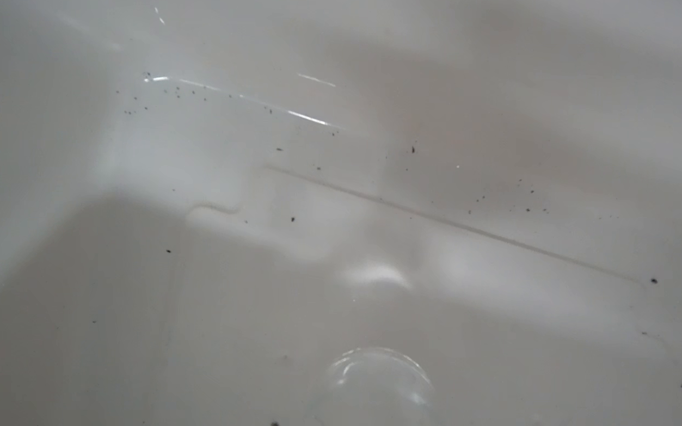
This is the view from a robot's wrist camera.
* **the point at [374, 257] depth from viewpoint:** 6 inches
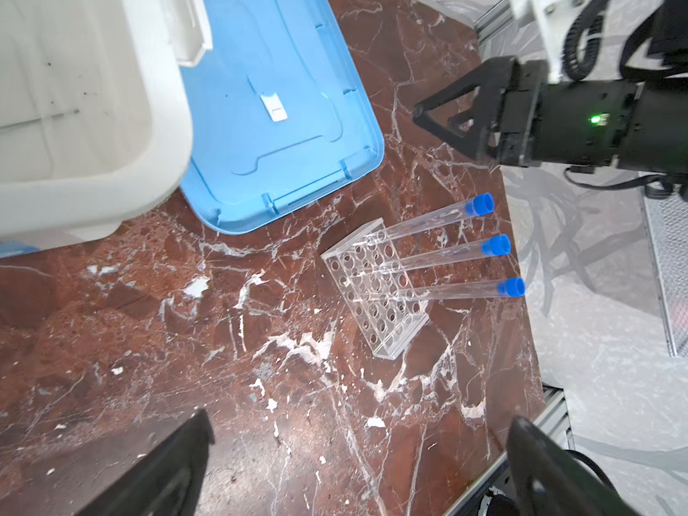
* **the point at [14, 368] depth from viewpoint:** 8 inches
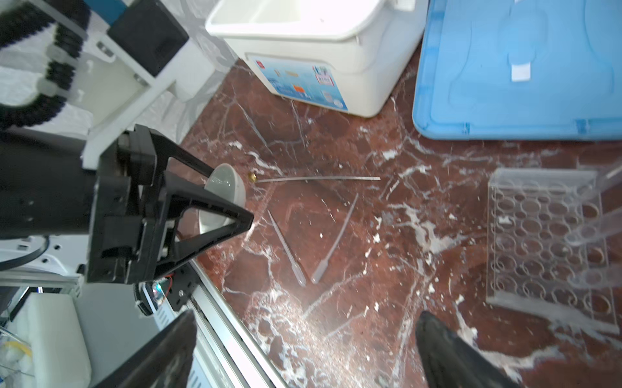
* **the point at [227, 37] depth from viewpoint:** 14 inches
